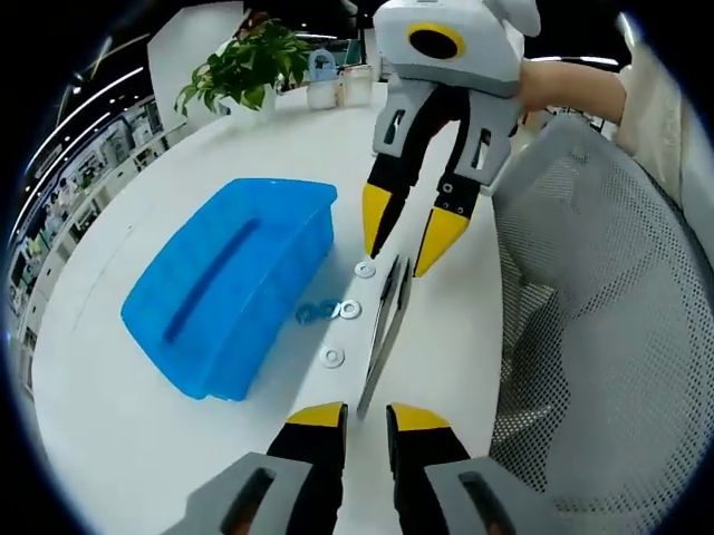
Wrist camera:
What depth does the camera see the tweezers at column 384, row 328 at in cm? No need to be exact. Write numbers in words. Answer: Sixteen centimetres.
How far off is the tweezers at column 384, row 328 from point column 271, row 101 in cm? No need to be exact. Write numbers in words. Answer: Seventy-one centimetres.
Tell me the distance from the viewpoint to point column 416, row 108. (in cm) No need to be exact. Write numbers in words. Answer: Eleven centimetres.
